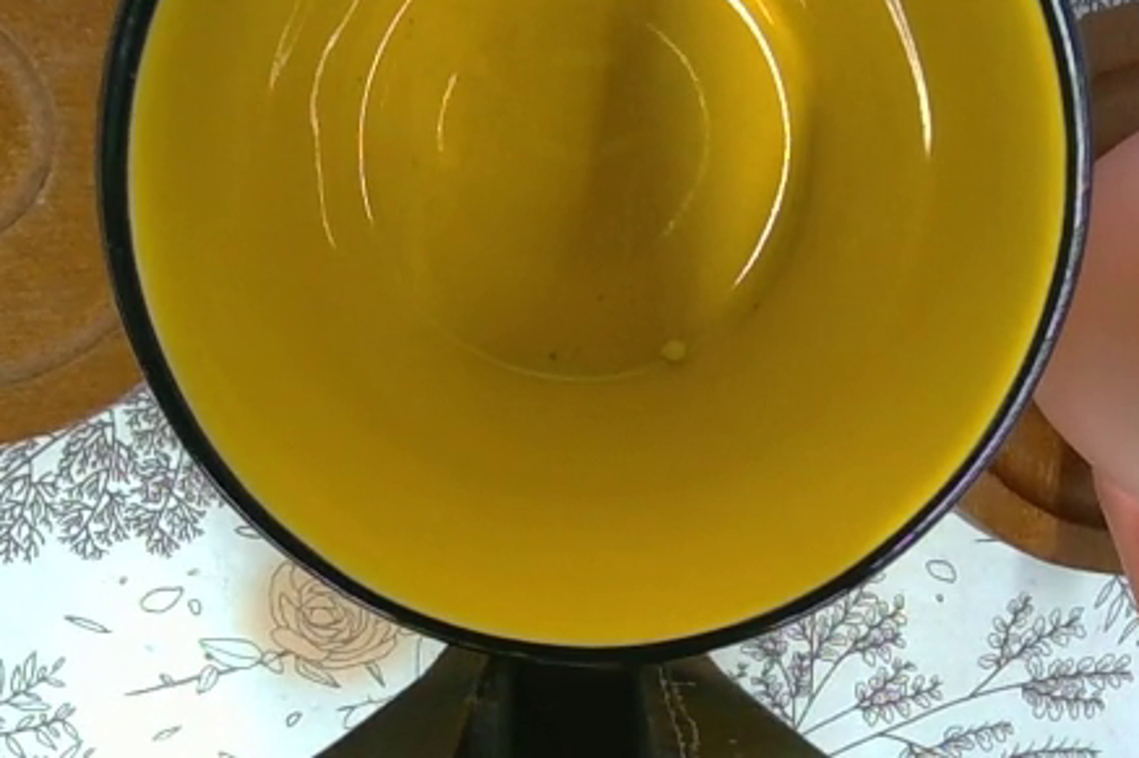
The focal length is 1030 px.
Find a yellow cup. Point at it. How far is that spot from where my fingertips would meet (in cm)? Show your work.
Where the fingertips would meet: at (577, 610), depth: about 14.9 cm
Yellow cup: at (592, 212), depth: about 13.0 cm
Forward = object depth - fingertip depth = 13.0 - 14.9 = -1.9 cm
Right of the fingertips: about 0.2 cm
Down from the fingertips: about -5.3 cm
Distance = sqrt(forward^2 + right^2 + down^2) = sqrt((-1.9)^2 + 0.2^2 + (-5.3)^2) = 5.6 cm
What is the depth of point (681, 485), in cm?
11.1
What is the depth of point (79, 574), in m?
0.194
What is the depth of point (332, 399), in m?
0.108
